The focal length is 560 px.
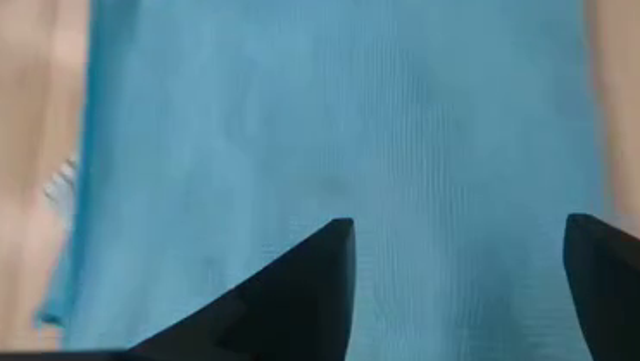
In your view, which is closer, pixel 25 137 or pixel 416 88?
pixel 416 88

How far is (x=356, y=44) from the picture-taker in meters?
0.176

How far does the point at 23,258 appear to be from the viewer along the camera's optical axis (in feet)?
0.915

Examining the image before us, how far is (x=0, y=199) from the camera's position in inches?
12.09

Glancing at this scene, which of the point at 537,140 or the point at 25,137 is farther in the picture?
the point at 25,137

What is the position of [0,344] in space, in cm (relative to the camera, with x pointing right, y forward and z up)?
(-13.6, 27.0, -7.1)

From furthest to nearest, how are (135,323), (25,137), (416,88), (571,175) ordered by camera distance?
(25,137) → (135,323) → (416,88) → (571,175)

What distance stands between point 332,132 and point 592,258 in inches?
3.94

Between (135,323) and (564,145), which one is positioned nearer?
(564,145)

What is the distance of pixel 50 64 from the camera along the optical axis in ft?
1.047

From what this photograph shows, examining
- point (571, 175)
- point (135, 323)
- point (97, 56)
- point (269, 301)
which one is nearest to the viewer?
point (269, 301)

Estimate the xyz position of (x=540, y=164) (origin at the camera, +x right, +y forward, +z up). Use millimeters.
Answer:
(57, 138, 4)

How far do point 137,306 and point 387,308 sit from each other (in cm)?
9.6

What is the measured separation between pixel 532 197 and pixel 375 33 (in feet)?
0.236

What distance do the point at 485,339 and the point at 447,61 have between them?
77 millimetres

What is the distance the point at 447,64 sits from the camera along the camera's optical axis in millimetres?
156

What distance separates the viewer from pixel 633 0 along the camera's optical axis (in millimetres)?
137

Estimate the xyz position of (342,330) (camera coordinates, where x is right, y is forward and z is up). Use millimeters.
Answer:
(4, 93, -24)

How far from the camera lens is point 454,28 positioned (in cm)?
15.7

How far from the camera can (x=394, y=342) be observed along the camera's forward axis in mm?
146

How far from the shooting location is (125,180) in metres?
0.226

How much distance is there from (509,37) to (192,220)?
0.121 meters

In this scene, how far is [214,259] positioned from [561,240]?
11.0 centimetres
